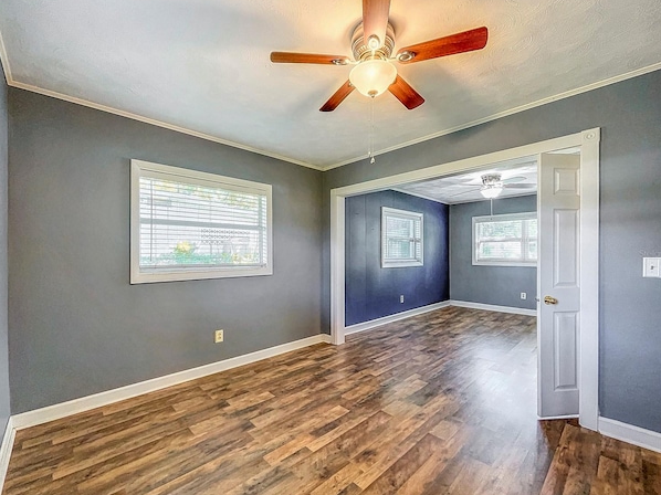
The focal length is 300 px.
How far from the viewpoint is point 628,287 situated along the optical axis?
2.07 metres

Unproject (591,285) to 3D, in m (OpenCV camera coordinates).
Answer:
(1.91, 0.28, 2.18)

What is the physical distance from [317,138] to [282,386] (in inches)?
102

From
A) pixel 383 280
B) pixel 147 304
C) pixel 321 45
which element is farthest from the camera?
pixel 383 280

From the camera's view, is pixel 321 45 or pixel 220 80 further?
pixel 220 80

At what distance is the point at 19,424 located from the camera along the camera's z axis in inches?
83.5

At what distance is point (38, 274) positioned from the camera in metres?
2.22

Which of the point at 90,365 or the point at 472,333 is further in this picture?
the point at 472,333

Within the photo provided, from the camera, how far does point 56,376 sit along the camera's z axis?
229cm

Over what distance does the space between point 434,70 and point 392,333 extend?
3805 mm

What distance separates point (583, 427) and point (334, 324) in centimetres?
270

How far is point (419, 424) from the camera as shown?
2230 millimetres

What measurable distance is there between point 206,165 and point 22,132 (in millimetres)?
1373

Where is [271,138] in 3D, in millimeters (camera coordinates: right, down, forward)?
(-646, -1178, 3230)

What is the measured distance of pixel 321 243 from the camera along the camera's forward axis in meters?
4.34

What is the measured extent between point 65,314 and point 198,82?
2097mm

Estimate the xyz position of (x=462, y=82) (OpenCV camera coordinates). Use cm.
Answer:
(95, -119, 218)

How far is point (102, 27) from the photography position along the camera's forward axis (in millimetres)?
1629

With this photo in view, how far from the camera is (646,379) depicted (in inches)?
78.9

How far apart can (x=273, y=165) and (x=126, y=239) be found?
187cm

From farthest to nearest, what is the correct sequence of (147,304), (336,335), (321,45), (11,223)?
(336,335) → (147,304) → (11,223) → (321,45)

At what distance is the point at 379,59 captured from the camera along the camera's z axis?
5.22 ft
